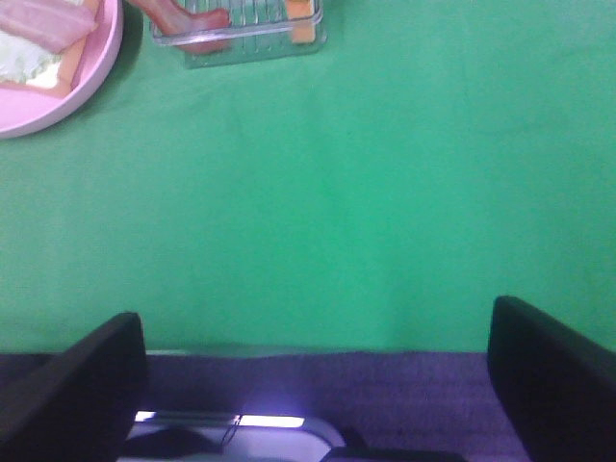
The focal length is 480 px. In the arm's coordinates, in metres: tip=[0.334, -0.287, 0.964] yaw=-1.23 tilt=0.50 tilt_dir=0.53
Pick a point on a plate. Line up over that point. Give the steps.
Plate: pixel (88, 87)
Where the gripper would land: (338, 306)
Error right in the picture ~ -0.201 m
Error up in the picture ~ 0.171 m
Picture right, in the arm's axes = (cos(yaw), sin(yaw)) = (cos(-1.23), sin(-1.23)) = (0.334, -0.942)
Picture up, in the arm's axes = (-sin(yaw), cos(yaw)) = (0.942, 0.334)
Move = error right * picture right + error up * picture up = -0.201 * (0.334, -0.942) + 0.171 * (0.942, 0.334) = (0.094, 0.246) m
Goal = tip + move = (0.334, -0.287) + (0.094, 0.246) = (0.428, -0.041) m
Distance to move = sqrt(0.094**2 + 0.246**2) = 0.263 m
Lined up before the move (within 0.02 m)? 0.263 >= 0.02, so no
